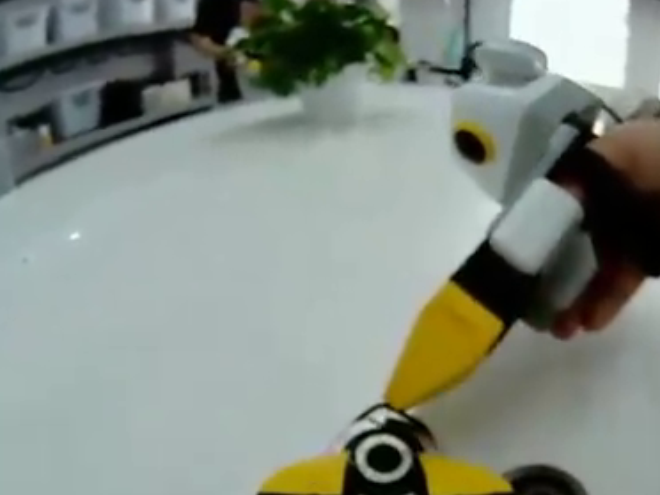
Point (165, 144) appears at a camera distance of 73.8 centimetres.
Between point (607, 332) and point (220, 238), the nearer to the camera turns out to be point (607, 332).
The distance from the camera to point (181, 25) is 185.9 centimetres.
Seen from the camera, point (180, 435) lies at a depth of 14.7 centimetres.
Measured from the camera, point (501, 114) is 16.2 centimetres away.
